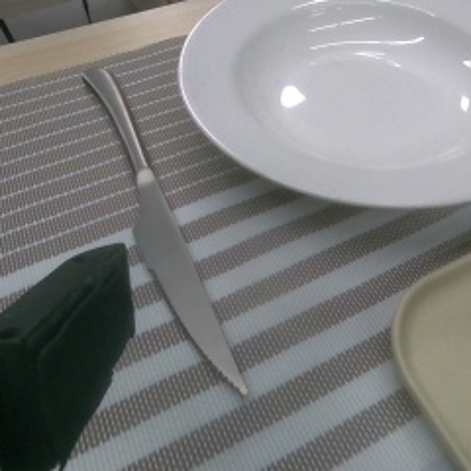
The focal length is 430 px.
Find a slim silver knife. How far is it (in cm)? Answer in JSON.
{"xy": [165, 252], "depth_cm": 19.9}
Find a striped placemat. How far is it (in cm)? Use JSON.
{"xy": [309, 261], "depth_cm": 19.7}
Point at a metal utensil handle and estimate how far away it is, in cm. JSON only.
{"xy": [99, 79], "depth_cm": 27.1}
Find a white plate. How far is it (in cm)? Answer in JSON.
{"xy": [393, 103], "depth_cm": 25.4}
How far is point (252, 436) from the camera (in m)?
0.155
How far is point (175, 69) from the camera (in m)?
0.285
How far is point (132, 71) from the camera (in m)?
0.284
